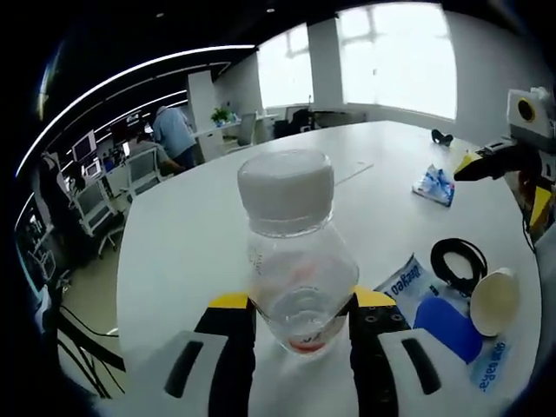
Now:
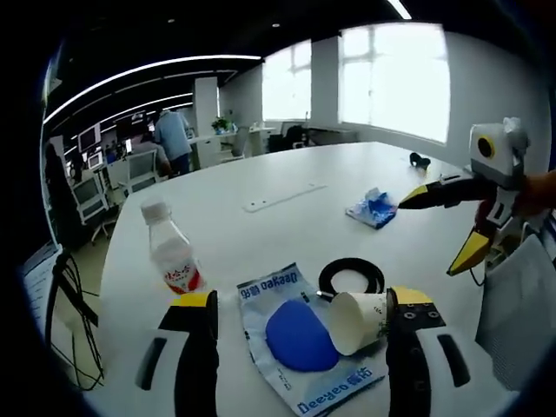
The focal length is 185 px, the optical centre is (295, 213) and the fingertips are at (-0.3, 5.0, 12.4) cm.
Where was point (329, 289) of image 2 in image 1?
[448, 276]
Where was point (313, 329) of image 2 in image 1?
[456, 323]
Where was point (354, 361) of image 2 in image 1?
[491, 340]
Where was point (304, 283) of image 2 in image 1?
[427, 275]
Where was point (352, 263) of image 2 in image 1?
[449, 245]
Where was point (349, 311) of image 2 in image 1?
[501, 291]
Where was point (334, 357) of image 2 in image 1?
[479, 342]
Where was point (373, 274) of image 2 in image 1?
[473, 252]
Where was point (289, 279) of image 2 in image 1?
[414, 274]
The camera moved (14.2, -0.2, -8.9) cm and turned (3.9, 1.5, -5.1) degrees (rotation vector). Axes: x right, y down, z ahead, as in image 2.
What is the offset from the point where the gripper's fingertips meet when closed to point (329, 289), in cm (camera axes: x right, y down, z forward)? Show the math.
Match in image 1: (448, 276)
Lens distortion: too large to triangulate
Depth by eye ≈ 26.0 cm
Right of the camera ≈ 5.1 cm
Down from the camera ≈ 11.5 cm
Offset = (right, down, depth) - fingertips = (5.1, 11.5, 26.0) - (-0.3, 5.0, 12.4) = (5.4, 6.5, 13.6) cm
Between the fingers? no
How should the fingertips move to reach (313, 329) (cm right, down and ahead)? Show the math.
Match in image 1: (456, 323)
Lens distortion: too large to triangulate
Depth by eye ≈ 20.0 cm
Right of the camera ≈ 2.2 cm
Down from the camera ≈ 14.7 cm
Offset = (right, down, depth) - fingertips = (2.2, 14.7, 20.0) - (-0.3, 5.0, 12.4) = (2.5, 9.7, 7.6) cm
Between the fingers? no
